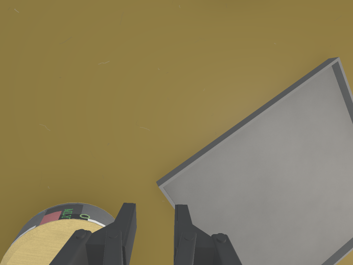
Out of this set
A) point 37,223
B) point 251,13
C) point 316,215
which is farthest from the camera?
point 316,215

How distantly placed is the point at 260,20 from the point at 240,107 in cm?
7.9

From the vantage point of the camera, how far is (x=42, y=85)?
0.568 feet

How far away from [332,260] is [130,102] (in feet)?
0.964

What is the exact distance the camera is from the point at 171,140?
8.14 inches

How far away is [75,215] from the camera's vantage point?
0.556 feet

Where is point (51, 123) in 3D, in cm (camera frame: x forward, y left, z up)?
(17.9, 9.5, 0.7)

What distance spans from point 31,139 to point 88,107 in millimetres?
47

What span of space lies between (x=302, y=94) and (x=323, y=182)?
4.08 inches

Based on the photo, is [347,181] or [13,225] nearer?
[13,225]

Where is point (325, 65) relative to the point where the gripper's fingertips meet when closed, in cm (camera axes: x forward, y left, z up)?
(9.1, -15.5, 11.3)

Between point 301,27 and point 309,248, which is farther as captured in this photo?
point 309,248

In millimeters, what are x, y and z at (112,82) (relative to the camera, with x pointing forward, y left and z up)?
(186, 51, 39)

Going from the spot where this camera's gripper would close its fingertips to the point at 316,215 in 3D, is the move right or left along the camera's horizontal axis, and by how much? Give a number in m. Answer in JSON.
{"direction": "right", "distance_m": 0.170}

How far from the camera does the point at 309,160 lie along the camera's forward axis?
9.78 inches

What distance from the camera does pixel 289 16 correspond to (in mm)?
218

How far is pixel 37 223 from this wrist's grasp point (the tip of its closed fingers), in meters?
0.092

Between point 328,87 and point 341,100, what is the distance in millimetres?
23

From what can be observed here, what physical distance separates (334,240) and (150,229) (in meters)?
0.223

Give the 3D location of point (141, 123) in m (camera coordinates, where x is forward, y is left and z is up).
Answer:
(0.197, 0.030, 0.008)

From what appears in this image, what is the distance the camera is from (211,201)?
22.4 cm

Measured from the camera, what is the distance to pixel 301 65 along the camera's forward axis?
0.755 ft

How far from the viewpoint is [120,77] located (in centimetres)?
18.7

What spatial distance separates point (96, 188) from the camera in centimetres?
19.6

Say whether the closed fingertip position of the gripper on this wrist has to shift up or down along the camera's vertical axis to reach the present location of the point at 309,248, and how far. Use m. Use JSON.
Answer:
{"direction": "down", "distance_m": 0.085}

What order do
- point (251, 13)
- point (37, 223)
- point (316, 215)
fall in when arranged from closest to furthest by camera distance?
point (37, 223), point (251, 13), point (316, 215)
